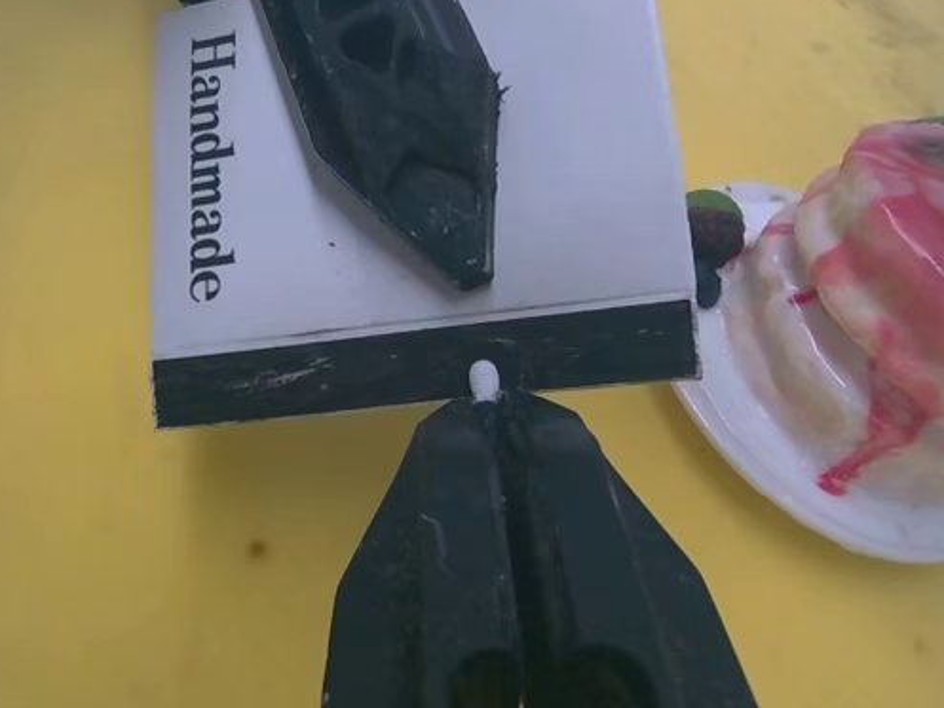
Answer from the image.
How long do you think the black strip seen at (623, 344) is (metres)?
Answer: It's 0.080 m long.
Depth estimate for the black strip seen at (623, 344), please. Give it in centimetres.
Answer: Its depth is about 10.3 cm.
